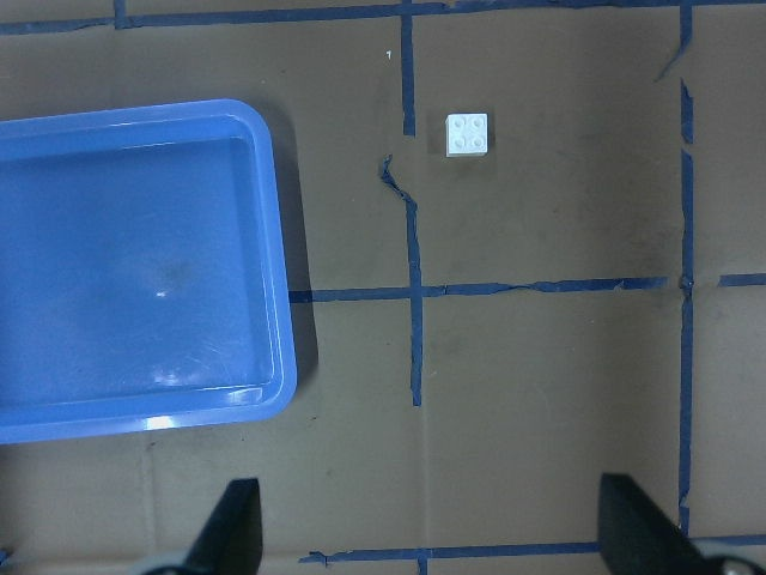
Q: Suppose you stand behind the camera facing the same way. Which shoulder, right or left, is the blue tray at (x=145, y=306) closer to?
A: left
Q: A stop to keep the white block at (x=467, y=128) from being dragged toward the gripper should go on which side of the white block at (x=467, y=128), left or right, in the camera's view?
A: left
